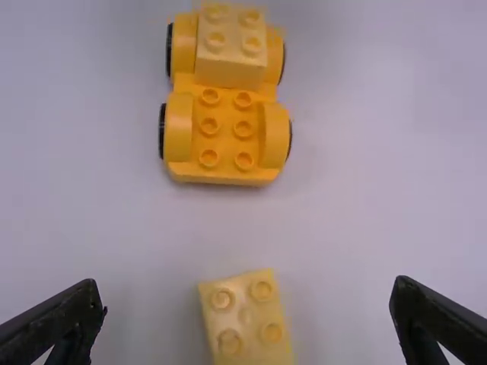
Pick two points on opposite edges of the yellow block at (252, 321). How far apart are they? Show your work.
Actual size ≈ 3.1 cm
Edge pixels: (207, 331), (283, 315)
Apparent size = sqrt((283 - 207)^2 + (331 - 315)^2) = 78 px
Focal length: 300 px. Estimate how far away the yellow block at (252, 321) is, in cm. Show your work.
Depth = focal length * actual size / apparent size = 300 * 3.1 / 78 = 11.9 cm
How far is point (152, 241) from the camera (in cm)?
13.8
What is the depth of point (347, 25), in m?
0.209
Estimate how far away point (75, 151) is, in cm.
14.4
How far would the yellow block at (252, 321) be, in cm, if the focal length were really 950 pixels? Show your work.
Depth = focal length * actual size / apparent size = 950 * 3.1 / 78 = 37.8 cm
